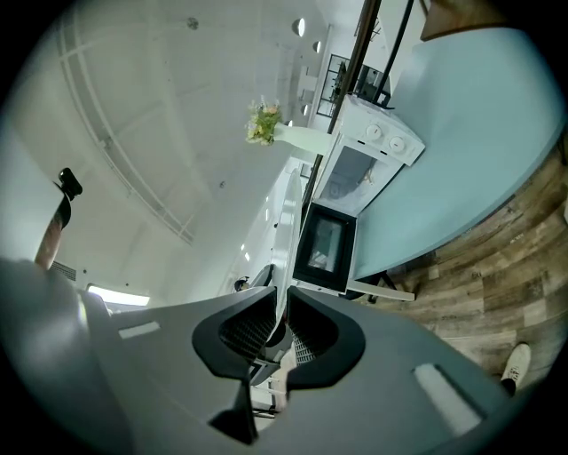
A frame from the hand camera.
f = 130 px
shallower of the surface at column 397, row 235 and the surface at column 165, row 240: The surface at column 397, row 235.
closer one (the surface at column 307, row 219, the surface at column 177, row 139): The surface at column 307, row 219.
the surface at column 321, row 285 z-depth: 0.5 metres.
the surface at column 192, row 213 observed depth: 3.0 metres.
